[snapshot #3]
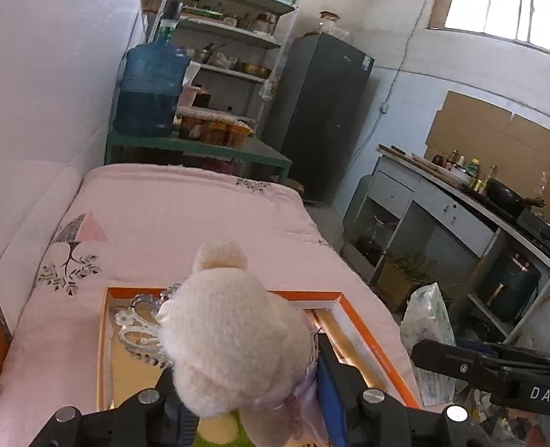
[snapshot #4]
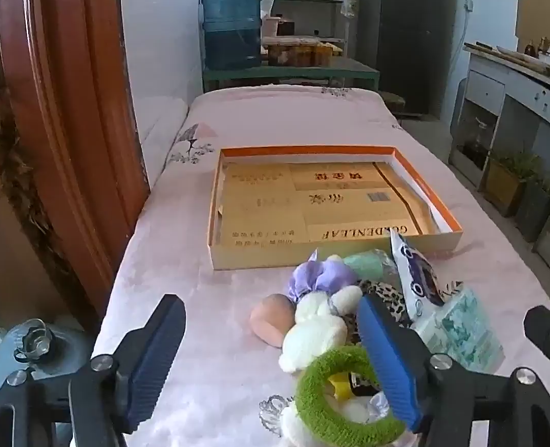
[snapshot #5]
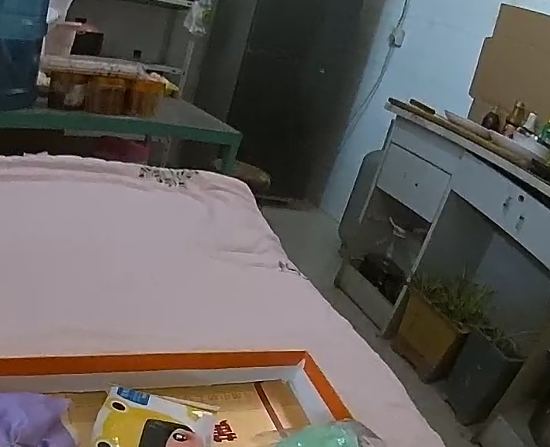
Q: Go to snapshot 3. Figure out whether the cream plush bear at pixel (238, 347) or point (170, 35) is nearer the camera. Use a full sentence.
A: In the comparison between point (170, 35) and the cream plush bear at pixel (238, 347), the closer to the camera is the cream plush bear at pixel (238, 347).
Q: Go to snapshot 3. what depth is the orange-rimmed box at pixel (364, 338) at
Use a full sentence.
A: Along the camera's viewing axis, the orange-rimmed box at pixel (364, 338) is 12.9 inches out.
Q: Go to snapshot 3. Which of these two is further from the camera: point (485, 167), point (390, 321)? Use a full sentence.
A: Of point (485, 167) and point (390, 321), the one sitting further away is point (485, 167).
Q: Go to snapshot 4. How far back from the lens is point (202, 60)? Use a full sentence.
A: The camera is separated from point (202, 60) by 48.0 inches.
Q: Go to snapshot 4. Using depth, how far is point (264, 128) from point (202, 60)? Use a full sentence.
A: Measured point to point, point (264, 128) and point (202, 60) are 32.5 inches apart.
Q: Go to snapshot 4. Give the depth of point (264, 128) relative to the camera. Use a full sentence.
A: The range from the camera to point (264, 128) is 25.4 inches.
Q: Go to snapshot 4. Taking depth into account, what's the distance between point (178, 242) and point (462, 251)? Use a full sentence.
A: From point (178, 242) to point (462, 251) it is 14.1 inches.
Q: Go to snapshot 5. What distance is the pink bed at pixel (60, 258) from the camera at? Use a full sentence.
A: The image puts the pink bed at pixel (60, 258) at a depth of 17.5 inches.
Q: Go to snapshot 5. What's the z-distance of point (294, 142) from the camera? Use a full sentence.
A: The distance from the camera to point (294, 142) is 98.3 inches.
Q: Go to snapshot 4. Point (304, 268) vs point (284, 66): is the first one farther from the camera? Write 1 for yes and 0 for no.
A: 0
